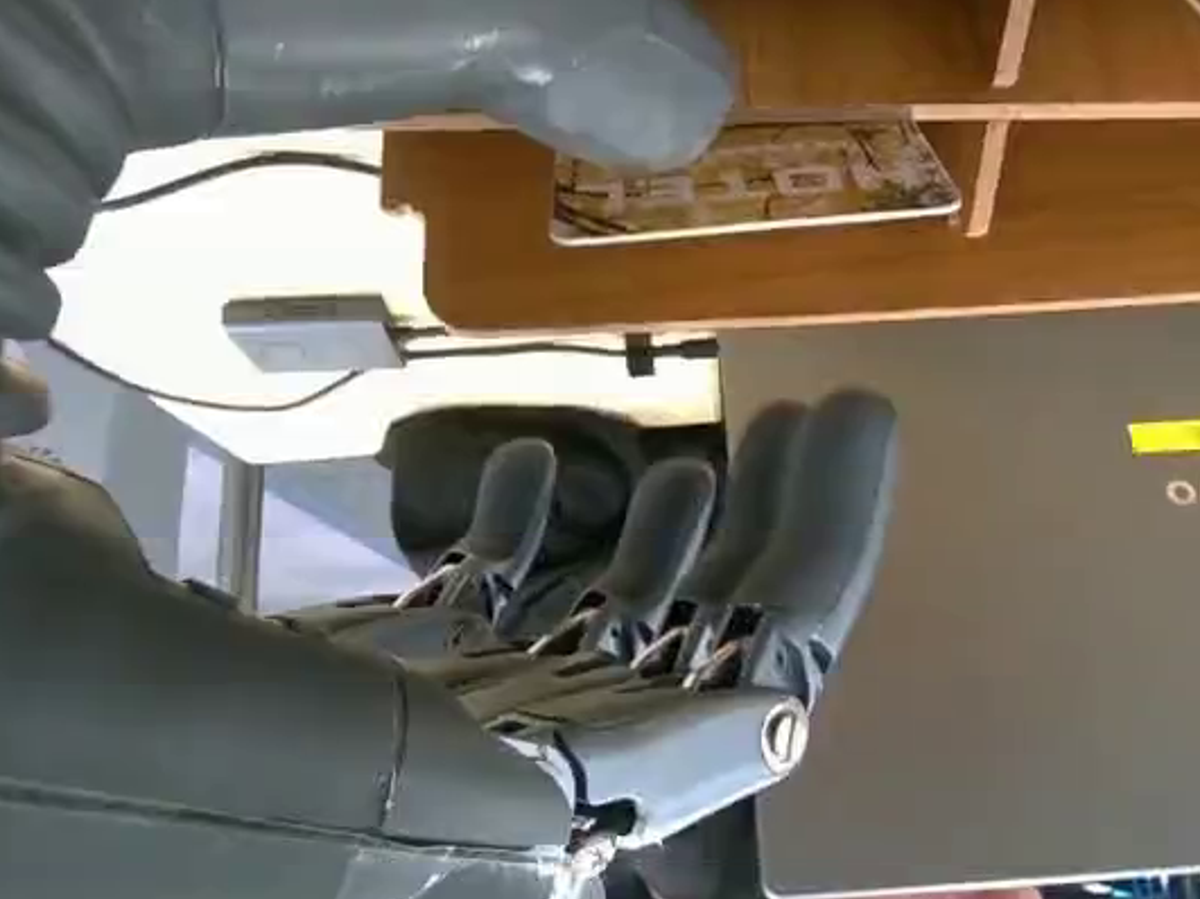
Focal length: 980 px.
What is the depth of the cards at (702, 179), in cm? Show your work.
Real span ≈ 5.6 cm
Endpoints: (552, 192), (942, 160)
Span in pixels = √((942 − 552)² + (192 − 160)²) = 391 px
Distance = focal length × real span / span in pixels = 980 × 5.6 / 391 = 14.0 cm
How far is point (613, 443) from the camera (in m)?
0.59
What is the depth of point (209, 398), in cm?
52.4
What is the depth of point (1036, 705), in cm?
30.9
